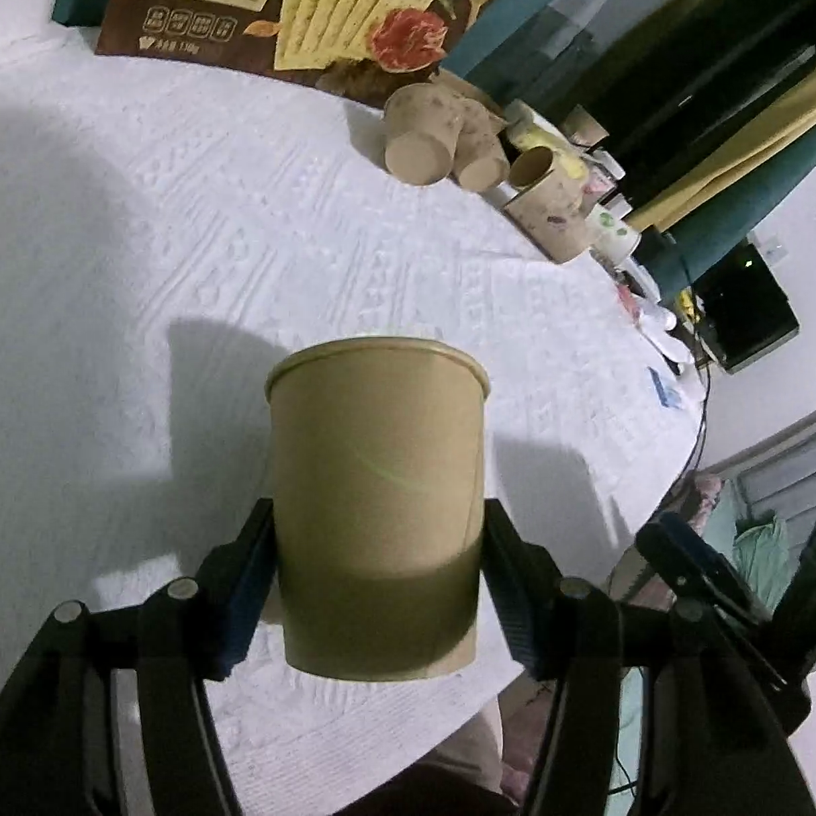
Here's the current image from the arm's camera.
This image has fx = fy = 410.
How much is the width of the tan paper cup @ (376, 423)? Report lengths in centimeters. Number only.
Answer:
5.2
